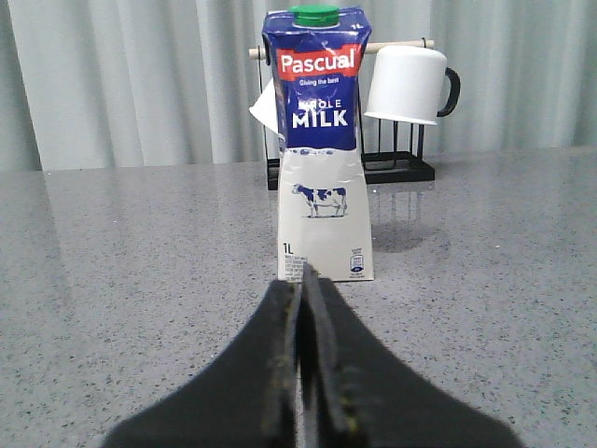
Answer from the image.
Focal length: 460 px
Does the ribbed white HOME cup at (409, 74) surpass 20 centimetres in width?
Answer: Nope.
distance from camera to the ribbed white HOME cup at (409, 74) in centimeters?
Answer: 54.5
